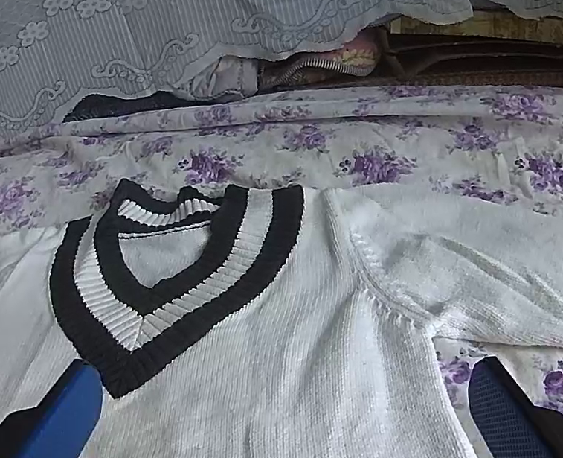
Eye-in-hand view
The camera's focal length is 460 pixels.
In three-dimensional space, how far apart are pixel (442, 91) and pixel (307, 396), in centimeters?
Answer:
40.1 cm or so.
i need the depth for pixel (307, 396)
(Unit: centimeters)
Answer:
21.1 cm.
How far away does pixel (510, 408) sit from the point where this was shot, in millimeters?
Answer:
That's 85 mm.
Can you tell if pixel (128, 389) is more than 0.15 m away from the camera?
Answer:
yep
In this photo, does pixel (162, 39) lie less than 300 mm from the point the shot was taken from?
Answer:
nope
